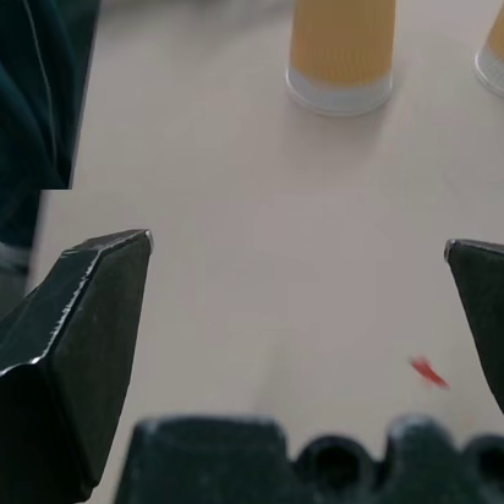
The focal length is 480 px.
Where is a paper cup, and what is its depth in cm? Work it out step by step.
Position in the image: (345, 0)
Edges: (293, 22), (394, 26)
Size in the image = sqrt((394 - 293)^2 + (26 - 22)^2) = 101 px
Physical size: about 6.0 cm
Depth = focal length * physical size / size in the image = 480 * 6.0 / 101 = 28.5 cm
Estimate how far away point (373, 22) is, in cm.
27.4
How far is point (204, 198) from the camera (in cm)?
27.2
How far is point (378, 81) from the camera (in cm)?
30.4
